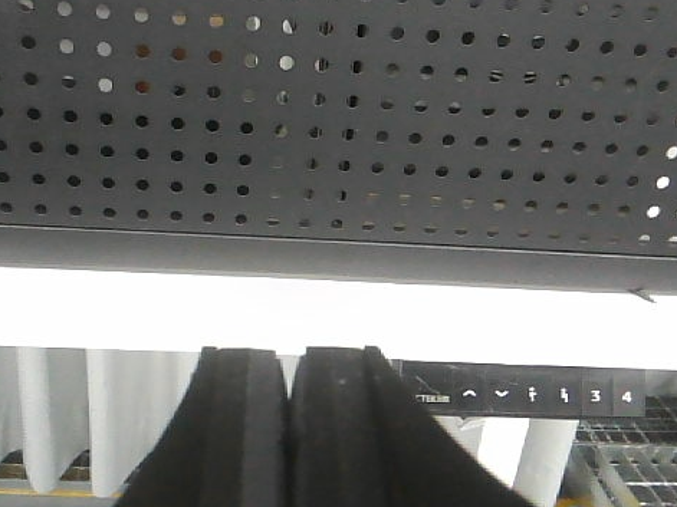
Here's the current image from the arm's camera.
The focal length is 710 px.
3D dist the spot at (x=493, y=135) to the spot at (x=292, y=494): 0.29 m
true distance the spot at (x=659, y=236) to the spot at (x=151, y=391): 1.03 m
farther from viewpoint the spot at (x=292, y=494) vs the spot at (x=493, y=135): the spot at (x=493, y=135)
